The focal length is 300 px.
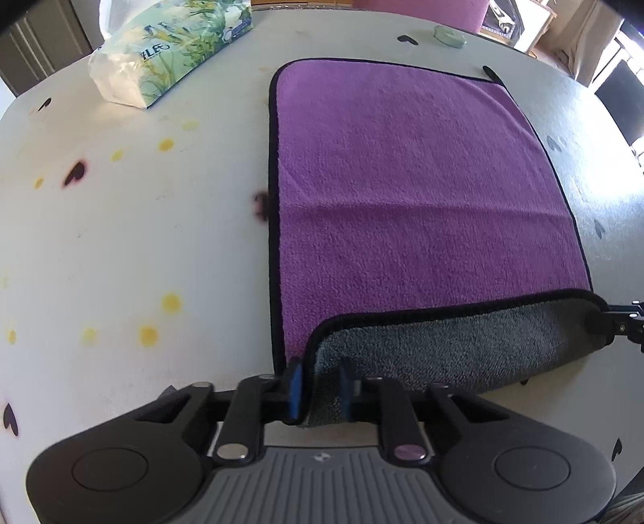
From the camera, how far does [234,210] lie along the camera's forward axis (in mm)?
195

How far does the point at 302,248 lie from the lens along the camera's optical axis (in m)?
0.188

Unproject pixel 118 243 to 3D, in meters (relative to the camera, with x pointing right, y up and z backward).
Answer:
(-0.148, 0.037, -0.183)

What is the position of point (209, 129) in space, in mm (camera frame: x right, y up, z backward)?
(-92, 136, -211)

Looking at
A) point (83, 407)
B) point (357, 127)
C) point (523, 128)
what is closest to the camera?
point (83, 407)

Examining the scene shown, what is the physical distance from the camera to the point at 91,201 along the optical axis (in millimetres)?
189

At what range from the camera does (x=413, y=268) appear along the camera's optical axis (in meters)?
0.190

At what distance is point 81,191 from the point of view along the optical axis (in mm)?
190

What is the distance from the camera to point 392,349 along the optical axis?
6.40 inches

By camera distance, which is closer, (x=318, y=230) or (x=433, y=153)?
(x=318, y=230)

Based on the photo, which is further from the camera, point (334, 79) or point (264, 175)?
point (334, 79)

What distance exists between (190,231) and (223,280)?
1.73 inches

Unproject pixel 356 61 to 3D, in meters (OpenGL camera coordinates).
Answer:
(0.037, 0.240, -0.240)

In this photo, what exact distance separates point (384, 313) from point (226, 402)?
105 millimetres

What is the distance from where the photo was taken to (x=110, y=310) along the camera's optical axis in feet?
0.563

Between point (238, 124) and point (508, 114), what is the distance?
0.288 m

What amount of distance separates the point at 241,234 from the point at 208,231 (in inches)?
0.94

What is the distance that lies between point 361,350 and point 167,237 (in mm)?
148

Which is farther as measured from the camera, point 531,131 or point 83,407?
point 531,131

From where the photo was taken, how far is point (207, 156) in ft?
0.669

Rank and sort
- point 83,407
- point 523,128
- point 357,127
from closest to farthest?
point 83,407, point 357,127, point 523,128

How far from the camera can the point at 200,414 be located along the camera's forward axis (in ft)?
0.262

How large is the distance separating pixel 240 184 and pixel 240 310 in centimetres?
9.1
